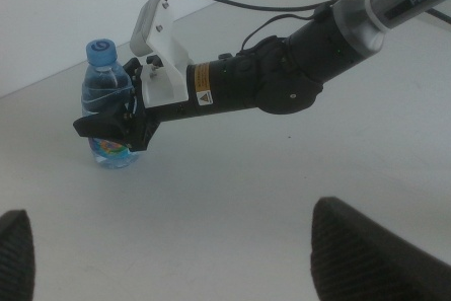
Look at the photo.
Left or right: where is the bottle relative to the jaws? For the bottle, it's left.
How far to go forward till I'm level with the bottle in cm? It's 38.8 centimetres.
